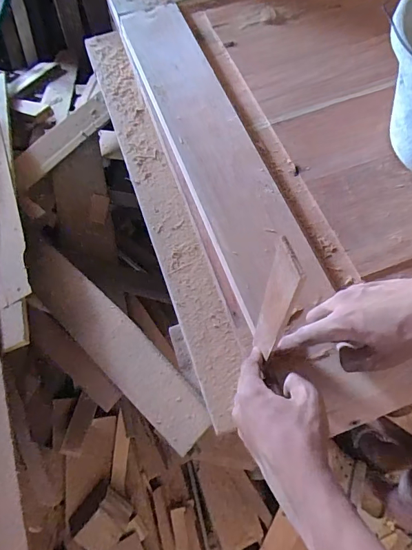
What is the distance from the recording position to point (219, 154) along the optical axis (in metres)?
0.539

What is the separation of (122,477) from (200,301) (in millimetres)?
642

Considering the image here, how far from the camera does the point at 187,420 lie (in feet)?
1.724

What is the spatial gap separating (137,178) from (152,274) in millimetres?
305

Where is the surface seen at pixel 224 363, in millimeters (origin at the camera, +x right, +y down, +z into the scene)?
(24, 115, 517)

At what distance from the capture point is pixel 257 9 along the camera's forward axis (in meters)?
0.682

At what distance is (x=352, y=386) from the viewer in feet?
1.319

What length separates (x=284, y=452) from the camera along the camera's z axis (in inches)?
12.29

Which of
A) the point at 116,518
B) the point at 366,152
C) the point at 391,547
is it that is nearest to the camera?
the point at 366,152

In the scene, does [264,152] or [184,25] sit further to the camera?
[184,25]

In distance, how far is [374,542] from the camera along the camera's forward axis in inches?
10.02

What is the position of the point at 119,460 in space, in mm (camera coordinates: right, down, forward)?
(-213, 456, 976)

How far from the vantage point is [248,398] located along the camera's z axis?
347 millimetres

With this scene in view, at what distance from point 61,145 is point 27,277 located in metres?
0.351

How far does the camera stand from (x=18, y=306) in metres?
0.560

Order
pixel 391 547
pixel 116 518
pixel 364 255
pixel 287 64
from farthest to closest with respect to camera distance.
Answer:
1. pixel 391 547
2. pixel 116 518
3. pixel 287 64
4. pixel 364 255

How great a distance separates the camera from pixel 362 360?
1.185ft

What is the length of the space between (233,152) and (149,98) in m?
0.189

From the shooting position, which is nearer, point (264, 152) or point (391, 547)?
point (264, 152)

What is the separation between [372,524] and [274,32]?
1229mm

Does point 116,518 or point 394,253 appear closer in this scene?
point 394,253

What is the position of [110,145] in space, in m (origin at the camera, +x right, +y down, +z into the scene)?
(-0.214, -0.292, 0.891)

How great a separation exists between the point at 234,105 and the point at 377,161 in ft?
0.718
